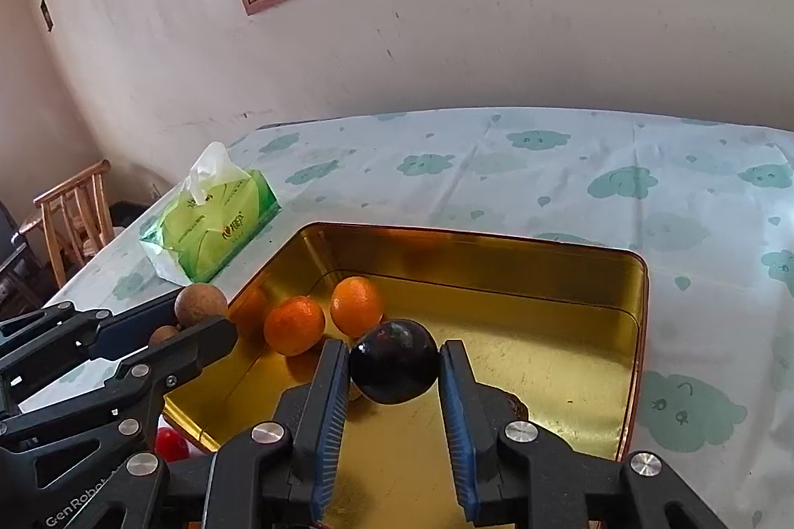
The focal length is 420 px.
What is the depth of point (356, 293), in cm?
26.0
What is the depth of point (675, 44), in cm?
40.8
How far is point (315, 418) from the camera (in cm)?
8.3
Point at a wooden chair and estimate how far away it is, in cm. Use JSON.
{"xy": [76, 219], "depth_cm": 108.2}
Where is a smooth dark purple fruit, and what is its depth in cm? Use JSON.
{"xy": [394, 362], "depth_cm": 11.1}
